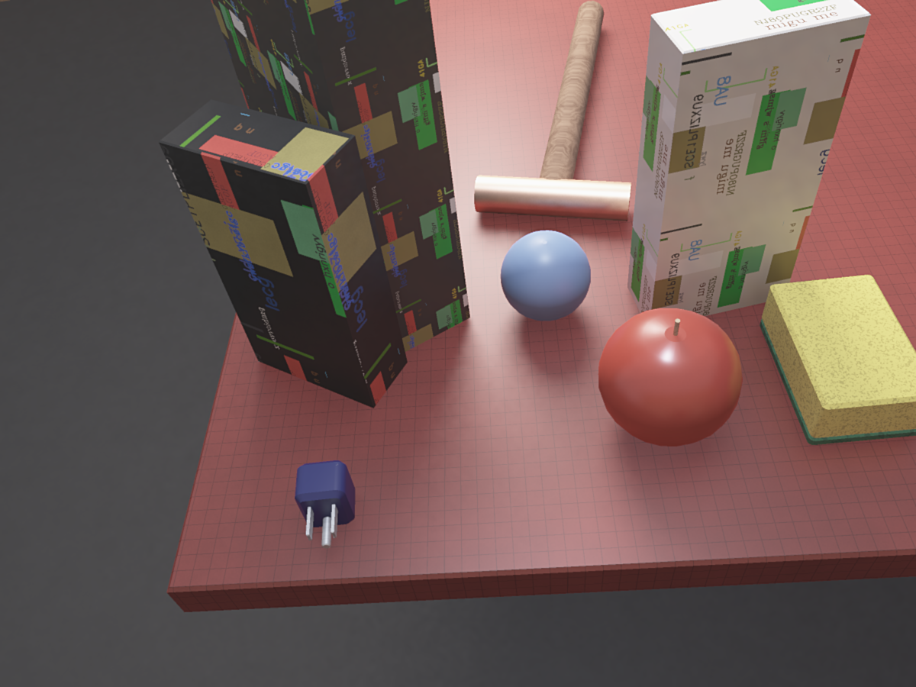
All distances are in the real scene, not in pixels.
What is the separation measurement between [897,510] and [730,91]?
226mm

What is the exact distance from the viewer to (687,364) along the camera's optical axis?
0.389m

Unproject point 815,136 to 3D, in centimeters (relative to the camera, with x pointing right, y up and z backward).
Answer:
(18.5, 10.7, -40.6)

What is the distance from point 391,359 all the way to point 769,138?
0.242 metres

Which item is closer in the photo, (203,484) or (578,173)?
(203,484)

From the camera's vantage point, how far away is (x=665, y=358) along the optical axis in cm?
39.2

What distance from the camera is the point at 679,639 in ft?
4.080

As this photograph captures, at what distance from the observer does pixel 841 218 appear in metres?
0.543

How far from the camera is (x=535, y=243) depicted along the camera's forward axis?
18.67 inches

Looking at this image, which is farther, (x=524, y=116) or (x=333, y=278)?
(x=524, y=116)

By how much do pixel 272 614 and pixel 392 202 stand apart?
1.102 m

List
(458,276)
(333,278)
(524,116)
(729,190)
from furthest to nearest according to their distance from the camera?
(524,116)
(458,276)
(729,190)
(333,278)

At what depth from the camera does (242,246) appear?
1.360 feet

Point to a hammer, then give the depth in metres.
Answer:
[562, 149], 0.585 metres

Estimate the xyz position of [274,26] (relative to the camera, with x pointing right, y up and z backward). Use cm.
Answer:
(-9.0, 15.6, -38.6)

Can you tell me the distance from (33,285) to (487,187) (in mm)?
1781

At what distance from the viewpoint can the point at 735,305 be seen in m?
0.494

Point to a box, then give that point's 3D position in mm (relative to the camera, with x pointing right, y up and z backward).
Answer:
(292, 244), at (-82, 49, -388)

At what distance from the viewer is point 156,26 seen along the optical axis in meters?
2.866
